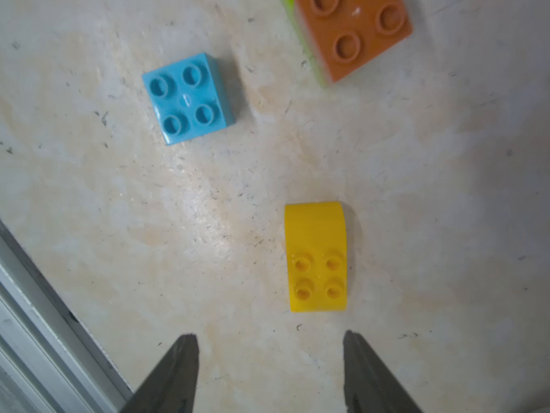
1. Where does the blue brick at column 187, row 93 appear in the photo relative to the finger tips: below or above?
Above
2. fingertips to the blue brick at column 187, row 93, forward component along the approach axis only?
2.4in
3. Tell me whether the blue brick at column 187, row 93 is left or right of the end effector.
Left
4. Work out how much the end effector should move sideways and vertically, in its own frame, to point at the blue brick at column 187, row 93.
Left: 1.5in; up: 2.6in
